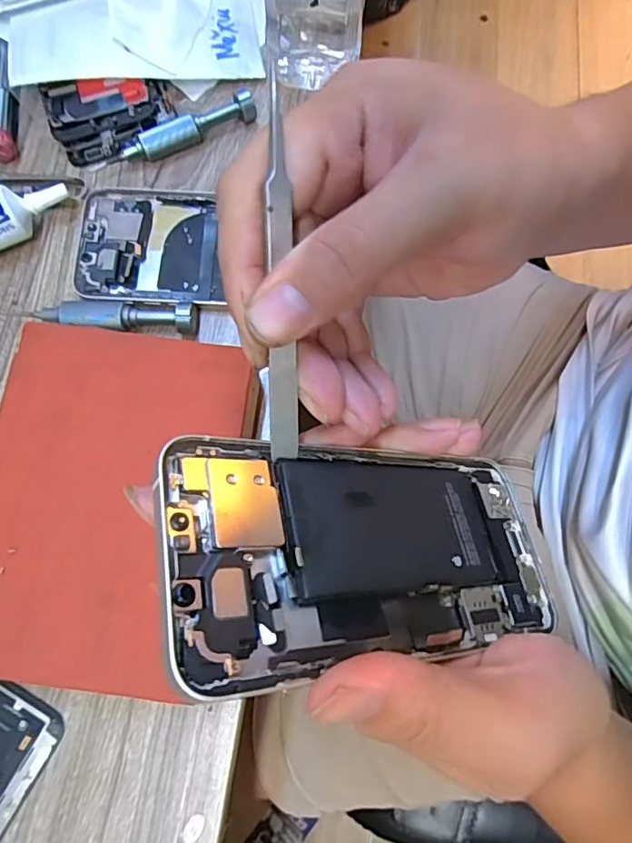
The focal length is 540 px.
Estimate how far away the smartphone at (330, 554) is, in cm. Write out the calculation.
Opposite edges: (159, 569), (539, 569)
Physical span across the line of sight: about 12.5 cm
Apparent span = 539 - 159 = 380 px
Depth = focal length * physical span / apparent span = 540 * 12.5 / 380 = 17.8 cm
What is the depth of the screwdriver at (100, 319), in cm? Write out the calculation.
Opposite edges: (22, 313), (198, 329)
Physical span across the line of sight: about 9.7 cm
Apparent span = sqrt((198 - 22)^2 + (329 - 313)^2) = 177 px
Depth = focal length * physical span / apparent span = 540 * 9.7 / 177 = 29.6 cm
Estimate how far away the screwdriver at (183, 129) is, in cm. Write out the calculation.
Opposite edges: (91, 169), (255, 103)
Physical span across the line of sight: about 10.6 cm
Apparent span = sqrt((255 - 91)^2 + (169 - 103)^2) = 177 px
Depth = focal length * physical span / apparent span = 540 * 10.6 / 177 = 32.3 cm
